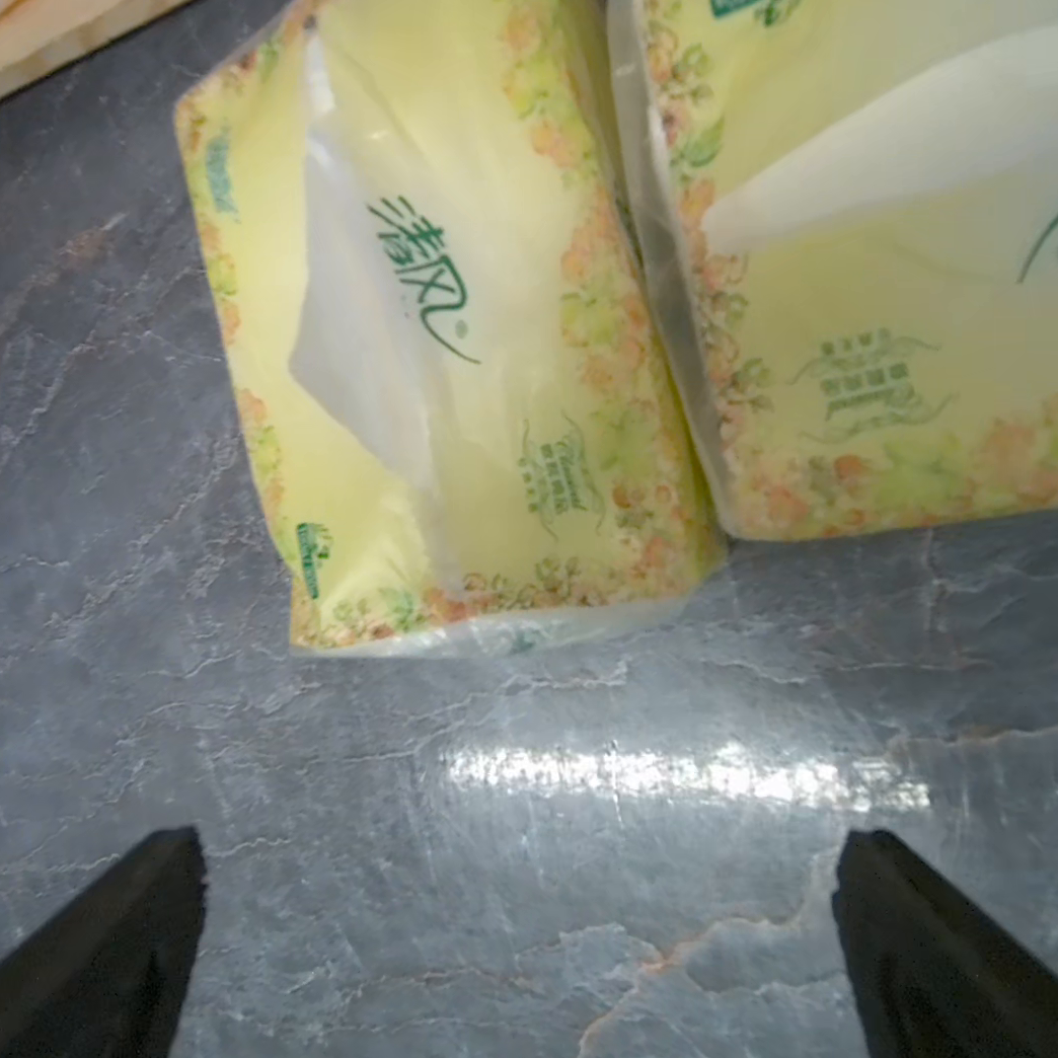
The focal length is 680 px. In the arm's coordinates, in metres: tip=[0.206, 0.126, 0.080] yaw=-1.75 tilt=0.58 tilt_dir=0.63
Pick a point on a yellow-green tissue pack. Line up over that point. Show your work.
Yellow-green tissue pack: at (477, 476)
Going straight down, the gripper lands at: (663, 704)
Gap right in the image ≈ -0.022 m
Gap up in the image ≈ 0.051 m
Image right, in the arm's axes = (cos(yaw), sin(yaw)) = (cos(-1.75), sin(-1.75)) = (-0.178, -0.984)
Image up, in the arm's axes = (-sin(yaw), cos(yaw)) = (0.984, -0.178)
Move = gap right × image right + gap up × image up = -0.022 × (-0.178, -0.984) + 0.051 × (0.984, -0.178) = (0.054, 0.013) m
Target = tip + move = (0.206, 0.126) + (0.054, 0.013) = (0.260, 0.139) m
Distance to move = √(0.054² + 0.013²) = 0.056 m
Lined up already (within 0.02 m)? 0.056 ≥ 0.02, so no
